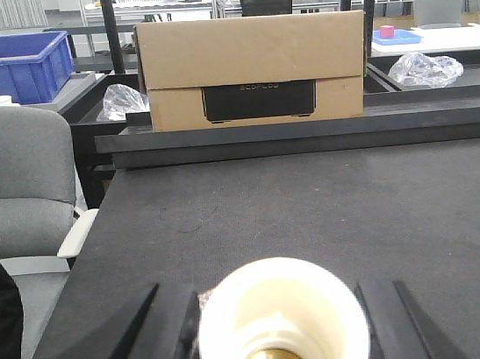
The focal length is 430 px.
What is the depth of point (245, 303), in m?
0.107
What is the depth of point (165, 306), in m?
0.099
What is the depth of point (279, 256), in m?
0.658
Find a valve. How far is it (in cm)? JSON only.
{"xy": [283, 335], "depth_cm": 10.9}
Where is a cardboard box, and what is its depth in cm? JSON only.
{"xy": [251, 70], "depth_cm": 90.1}
